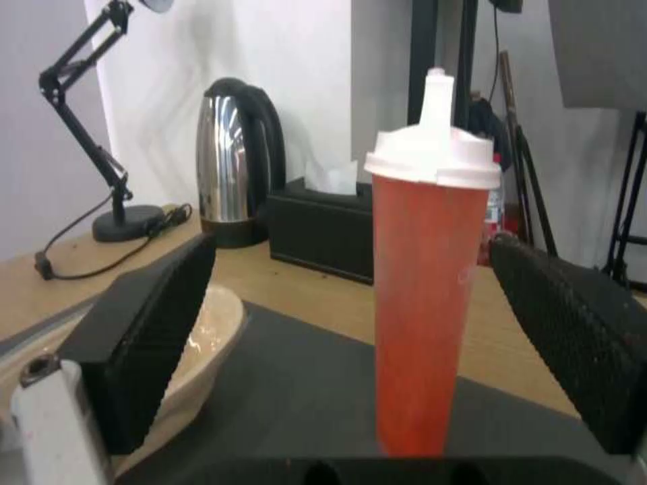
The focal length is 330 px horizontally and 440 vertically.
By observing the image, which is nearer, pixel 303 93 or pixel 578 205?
pixel 303 93

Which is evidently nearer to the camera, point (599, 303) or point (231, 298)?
point (599, 303)

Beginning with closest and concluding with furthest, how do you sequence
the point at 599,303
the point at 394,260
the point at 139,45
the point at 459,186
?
the point at 599,303
the point at 459,186
the point at 394,260
the point at 139,45

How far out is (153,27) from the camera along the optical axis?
832 mm

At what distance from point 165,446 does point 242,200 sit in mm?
406

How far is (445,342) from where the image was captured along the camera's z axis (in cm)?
23.0

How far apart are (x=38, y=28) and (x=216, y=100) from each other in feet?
2.19

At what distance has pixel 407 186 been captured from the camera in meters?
0.20

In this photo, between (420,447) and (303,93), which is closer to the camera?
(420,447)

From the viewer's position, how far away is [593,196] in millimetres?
2136

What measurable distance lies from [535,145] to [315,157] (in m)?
2.19

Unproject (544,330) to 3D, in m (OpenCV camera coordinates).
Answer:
(0.064, 0.019, 0.095)

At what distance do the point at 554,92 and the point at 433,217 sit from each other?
2.51 metres

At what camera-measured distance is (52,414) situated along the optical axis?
0.196 feet

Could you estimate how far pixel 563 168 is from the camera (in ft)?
7.20

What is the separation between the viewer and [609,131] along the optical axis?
2.01m

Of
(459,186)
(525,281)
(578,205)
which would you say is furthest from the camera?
(578,205)

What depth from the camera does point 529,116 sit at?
2.23 m

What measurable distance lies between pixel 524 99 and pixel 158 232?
2.40m

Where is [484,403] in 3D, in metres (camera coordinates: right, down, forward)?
(0.154, 0.118, 0.317)

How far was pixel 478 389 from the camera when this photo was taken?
0.33 metres

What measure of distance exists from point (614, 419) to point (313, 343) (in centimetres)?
34.1

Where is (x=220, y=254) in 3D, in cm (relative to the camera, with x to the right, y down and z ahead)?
(-20.2, 1.9, 62.8)
